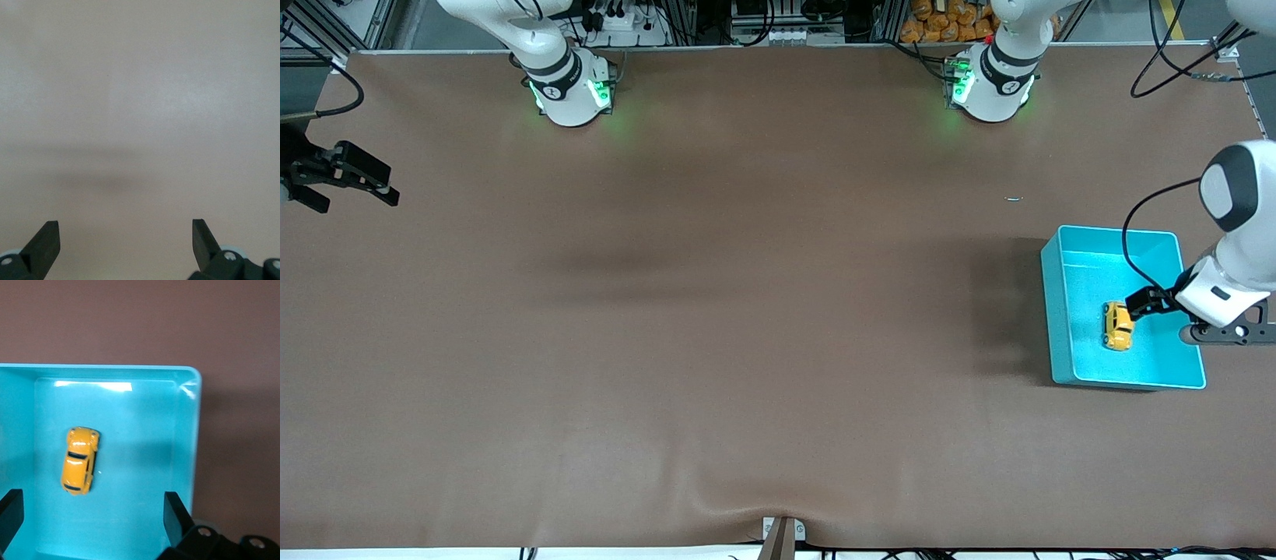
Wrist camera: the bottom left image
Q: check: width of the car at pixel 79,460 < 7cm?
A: yes
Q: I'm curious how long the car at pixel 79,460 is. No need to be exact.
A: ~10cm
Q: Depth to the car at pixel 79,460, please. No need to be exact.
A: ~35cm
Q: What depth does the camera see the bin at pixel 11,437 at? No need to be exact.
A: ~33cm
